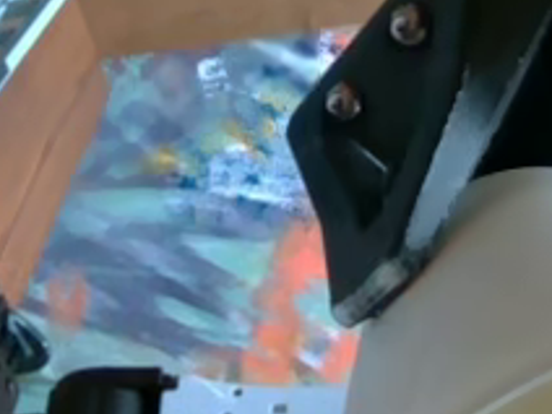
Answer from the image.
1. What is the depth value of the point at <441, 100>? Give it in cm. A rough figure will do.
13 cm
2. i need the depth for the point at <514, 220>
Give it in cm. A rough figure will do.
11 cm
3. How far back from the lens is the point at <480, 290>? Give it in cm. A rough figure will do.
9 cm
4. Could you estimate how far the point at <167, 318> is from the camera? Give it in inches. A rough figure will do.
48 in
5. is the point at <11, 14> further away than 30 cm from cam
yes
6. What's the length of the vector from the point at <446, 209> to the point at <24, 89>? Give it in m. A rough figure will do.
0.70 m
